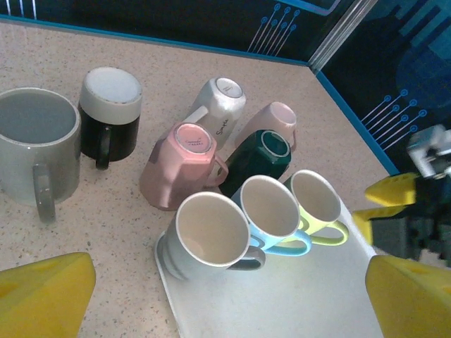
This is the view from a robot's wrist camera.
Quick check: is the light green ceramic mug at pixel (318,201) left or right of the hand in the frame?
right
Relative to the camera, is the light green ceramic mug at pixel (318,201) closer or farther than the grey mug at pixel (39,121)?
farther
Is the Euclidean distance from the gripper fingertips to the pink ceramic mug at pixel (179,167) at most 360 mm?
Yes
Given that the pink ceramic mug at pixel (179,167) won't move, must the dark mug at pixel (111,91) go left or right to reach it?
right
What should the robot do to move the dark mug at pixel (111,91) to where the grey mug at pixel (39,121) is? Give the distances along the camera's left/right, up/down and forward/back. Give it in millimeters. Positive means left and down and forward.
[38, 47, -70]
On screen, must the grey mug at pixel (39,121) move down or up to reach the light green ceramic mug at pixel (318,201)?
down
